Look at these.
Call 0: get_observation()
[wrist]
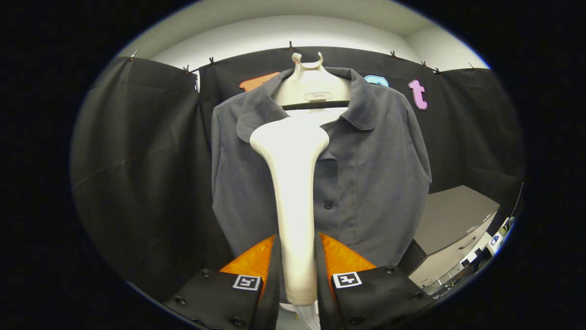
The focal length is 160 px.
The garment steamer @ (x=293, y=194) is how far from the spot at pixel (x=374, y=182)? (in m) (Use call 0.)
0.188

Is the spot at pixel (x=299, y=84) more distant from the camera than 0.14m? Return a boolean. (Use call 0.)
True

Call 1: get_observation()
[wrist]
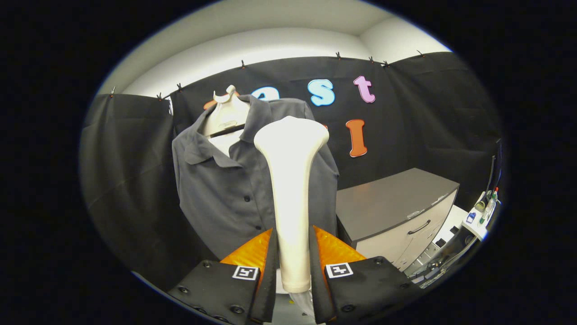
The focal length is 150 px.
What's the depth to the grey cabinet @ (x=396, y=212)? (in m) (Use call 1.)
0.351

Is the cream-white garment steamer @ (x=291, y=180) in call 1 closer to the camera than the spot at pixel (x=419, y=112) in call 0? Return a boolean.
True

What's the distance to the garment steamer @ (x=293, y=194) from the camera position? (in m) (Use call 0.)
0.128

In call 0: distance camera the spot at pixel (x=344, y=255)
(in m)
0.089

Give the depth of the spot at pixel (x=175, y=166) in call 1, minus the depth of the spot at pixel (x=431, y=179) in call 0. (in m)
0.081

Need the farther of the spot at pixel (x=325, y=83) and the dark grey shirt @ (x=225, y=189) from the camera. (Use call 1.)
spot at pixel (x=325, y=83)

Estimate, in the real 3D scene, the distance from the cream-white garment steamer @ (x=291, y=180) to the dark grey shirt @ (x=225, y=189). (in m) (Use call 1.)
0.263

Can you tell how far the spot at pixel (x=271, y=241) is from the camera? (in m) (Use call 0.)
0.121

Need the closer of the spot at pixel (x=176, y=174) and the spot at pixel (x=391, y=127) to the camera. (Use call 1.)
spot at pixel (x=176, y=174)

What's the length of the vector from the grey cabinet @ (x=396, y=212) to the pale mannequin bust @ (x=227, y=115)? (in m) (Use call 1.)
0.576

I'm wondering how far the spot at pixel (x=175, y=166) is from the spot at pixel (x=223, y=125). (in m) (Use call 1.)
0.190

